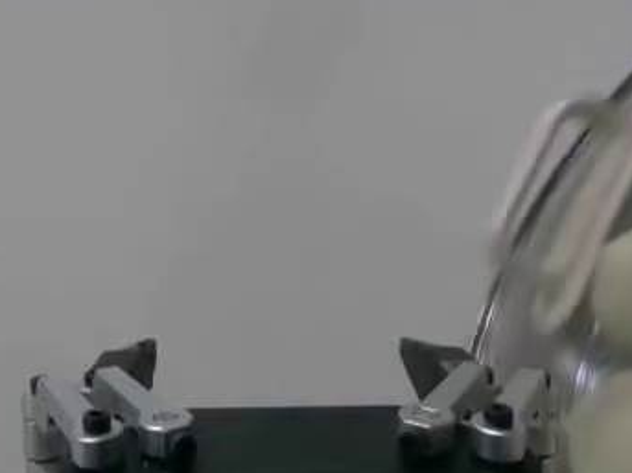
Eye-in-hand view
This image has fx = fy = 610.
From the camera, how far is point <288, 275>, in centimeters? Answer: 59.3 centimeters
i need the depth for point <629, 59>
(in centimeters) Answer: 60.4 centimeters
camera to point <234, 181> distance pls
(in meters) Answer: 0.592 meters
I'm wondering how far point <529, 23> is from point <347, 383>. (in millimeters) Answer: 389 millimeters
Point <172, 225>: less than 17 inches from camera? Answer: no
